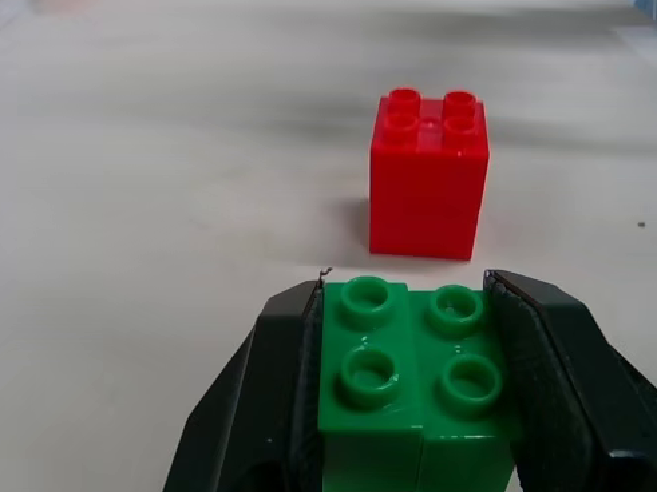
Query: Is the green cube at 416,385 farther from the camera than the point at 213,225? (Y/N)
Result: N
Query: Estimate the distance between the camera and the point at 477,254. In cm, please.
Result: 15.4
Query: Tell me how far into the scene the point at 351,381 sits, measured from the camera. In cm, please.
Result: 7.5
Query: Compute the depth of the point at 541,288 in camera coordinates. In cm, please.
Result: 8.4
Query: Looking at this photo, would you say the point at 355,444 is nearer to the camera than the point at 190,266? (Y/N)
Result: Y
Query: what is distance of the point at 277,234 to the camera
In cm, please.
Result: 16.3
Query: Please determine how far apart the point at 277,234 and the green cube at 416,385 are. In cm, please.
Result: 9.3
